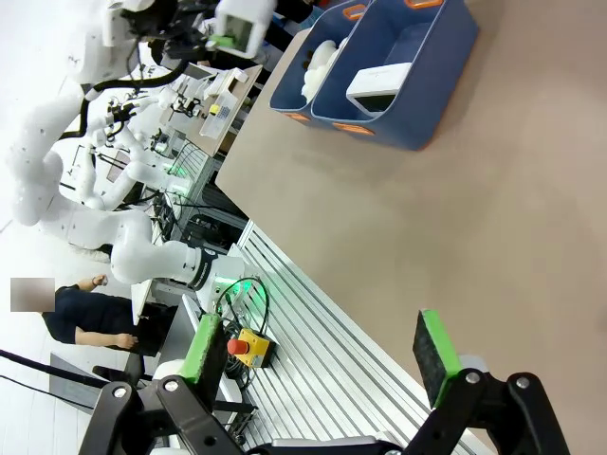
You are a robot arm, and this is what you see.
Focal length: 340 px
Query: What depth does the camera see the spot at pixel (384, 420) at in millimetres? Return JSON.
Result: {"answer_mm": 493}
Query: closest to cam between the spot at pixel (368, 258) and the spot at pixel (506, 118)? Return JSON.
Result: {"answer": "spot at pixel (506, 118)"}
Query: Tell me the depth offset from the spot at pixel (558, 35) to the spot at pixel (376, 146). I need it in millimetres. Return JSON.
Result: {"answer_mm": 225}
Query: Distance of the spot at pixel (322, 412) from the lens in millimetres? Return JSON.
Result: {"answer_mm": 603}
